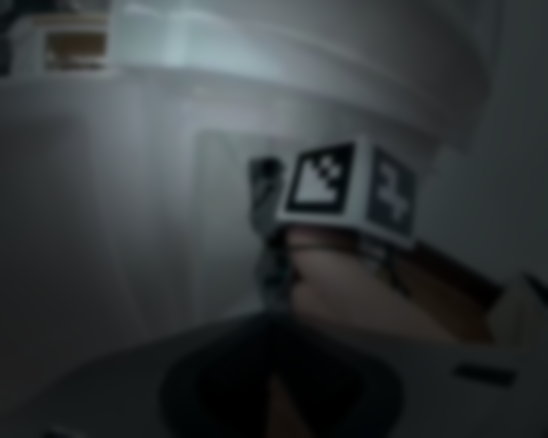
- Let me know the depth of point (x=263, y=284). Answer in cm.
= 19.3
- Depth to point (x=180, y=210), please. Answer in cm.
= 14.1
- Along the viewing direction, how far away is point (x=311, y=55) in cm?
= 7.0
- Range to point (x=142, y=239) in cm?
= 11.9
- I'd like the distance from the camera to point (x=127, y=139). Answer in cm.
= 8.3
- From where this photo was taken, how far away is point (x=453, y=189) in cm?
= 50.7
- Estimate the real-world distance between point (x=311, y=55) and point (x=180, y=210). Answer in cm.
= 12.7
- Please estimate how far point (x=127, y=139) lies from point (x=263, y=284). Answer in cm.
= 16.3
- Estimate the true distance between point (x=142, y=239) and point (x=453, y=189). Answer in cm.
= 76.4
